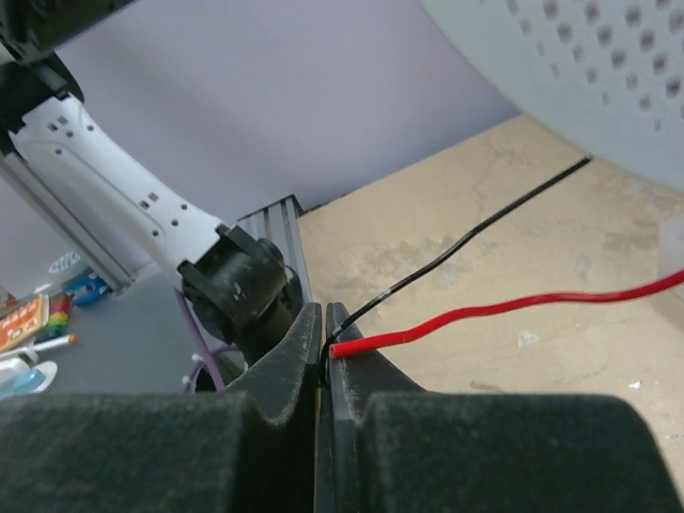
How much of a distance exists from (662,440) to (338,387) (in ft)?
1.06

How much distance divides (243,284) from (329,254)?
0.21 meters

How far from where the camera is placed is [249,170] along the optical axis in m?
0.69

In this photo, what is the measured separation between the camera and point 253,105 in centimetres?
63.1

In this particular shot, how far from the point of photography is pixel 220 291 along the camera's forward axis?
1.245ft

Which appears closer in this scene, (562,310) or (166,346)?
(562,310)

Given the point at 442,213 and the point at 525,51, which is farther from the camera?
the point at 442,213

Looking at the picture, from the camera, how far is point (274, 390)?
3.11 inches

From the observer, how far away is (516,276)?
1.479 ft

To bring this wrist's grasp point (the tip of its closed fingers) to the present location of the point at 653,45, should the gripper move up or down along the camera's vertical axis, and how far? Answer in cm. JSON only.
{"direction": "up", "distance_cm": 5.3}

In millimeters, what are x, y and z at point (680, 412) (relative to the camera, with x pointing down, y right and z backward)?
(105, 228, -315)

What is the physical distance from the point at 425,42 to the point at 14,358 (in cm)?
70.9

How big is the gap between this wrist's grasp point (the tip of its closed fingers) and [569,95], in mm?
93

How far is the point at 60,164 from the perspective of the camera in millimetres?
381

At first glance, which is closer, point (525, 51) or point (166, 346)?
point (525, 51)

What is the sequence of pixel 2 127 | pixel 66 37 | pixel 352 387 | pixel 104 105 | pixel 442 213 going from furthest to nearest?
pixel 104 105 → pixel 442 213 → pixel 2 127 → pixel 66 37 → pixel 352 387

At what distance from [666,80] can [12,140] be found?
0.46m

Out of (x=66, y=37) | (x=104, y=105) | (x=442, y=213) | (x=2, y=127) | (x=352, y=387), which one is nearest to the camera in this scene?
(x=352, y=387)

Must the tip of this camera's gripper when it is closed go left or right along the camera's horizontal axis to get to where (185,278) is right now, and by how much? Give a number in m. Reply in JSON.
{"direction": "left", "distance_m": 0.124}

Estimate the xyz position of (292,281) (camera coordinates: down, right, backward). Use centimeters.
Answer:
(2.9, -5.7, -52.8)

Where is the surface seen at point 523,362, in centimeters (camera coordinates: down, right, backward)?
(8.8, 14.9, -38.4)

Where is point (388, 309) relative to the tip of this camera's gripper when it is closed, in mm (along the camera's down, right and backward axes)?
(37, 54, -335)

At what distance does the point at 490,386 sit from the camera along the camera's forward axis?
1.248ft

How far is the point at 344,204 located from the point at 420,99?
18.3 cm

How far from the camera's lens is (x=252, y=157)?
678 millimetres

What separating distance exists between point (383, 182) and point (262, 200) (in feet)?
0.63

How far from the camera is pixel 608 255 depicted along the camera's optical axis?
0.43m
